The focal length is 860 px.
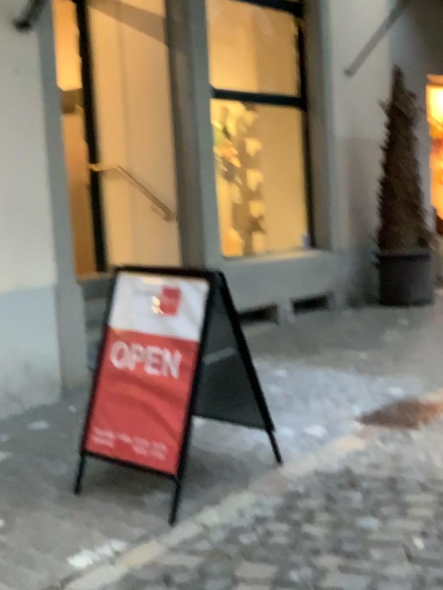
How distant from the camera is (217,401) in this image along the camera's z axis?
13.4 ft

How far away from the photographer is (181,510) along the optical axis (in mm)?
3715

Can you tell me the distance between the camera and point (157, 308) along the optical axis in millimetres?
3799

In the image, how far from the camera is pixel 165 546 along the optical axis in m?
3.36

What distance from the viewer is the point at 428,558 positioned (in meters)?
2.95

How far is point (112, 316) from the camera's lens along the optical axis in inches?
156

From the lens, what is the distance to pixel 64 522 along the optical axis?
366 centimetres

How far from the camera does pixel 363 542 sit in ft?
10.4

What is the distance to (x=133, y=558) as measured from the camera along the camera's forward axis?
328 centimetres

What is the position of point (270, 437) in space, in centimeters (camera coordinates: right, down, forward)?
(24, 70, 427)
